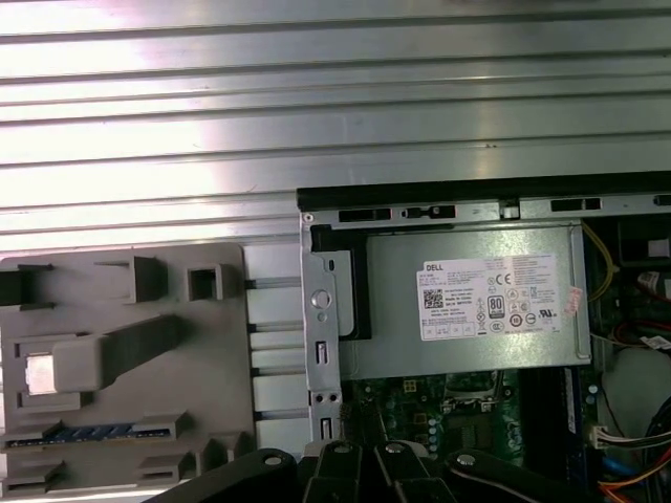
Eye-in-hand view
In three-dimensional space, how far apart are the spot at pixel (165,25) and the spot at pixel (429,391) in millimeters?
About 416 mm
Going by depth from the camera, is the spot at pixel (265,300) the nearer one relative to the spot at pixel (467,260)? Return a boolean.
False
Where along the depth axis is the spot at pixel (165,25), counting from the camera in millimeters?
About 388 mm
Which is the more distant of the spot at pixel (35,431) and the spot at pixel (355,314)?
The spot at pixel (35,431)
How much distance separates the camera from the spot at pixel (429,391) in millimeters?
About 362 mm
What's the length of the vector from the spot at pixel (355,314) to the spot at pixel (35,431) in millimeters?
About 320 mm
